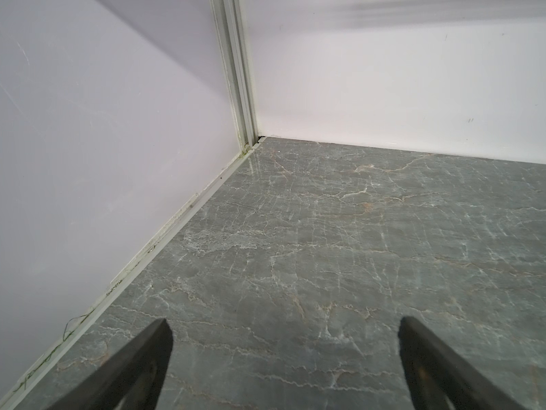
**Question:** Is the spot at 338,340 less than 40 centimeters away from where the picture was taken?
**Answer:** Yes

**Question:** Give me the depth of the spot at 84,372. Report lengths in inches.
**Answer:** 7.6 inches

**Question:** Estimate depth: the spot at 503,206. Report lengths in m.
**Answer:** 0.269 meters

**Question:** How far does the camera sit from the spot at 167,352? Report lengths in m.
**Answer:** 0.096 meters

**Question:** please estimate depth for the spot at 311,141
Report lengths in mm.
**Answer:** 447 millimeters

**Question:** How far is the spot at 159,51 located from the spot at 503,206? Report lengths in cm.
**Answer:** 47.3 centimeters

